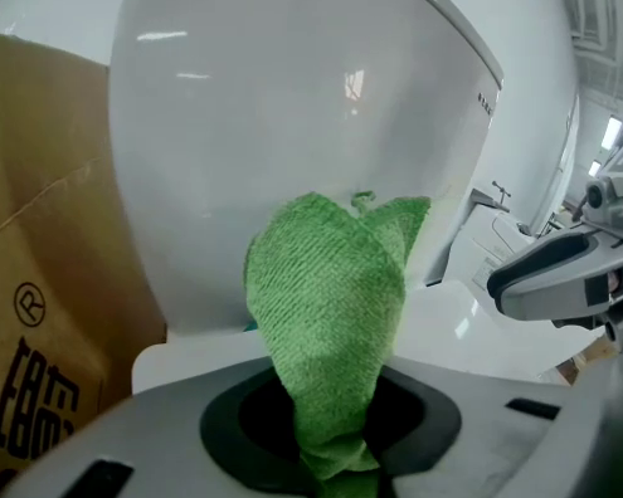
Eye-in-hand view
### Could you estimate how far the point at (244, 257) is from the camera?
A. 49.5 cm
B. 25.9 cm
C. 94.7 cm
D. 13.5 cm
D. 13.5 cm

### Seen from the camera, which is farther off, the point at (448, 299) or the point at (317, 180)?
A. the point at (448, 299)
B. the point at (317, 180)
A. the point at (448, 299)

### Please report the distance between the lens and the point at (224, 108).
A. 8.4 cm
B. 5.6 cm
A. 8.4 cm

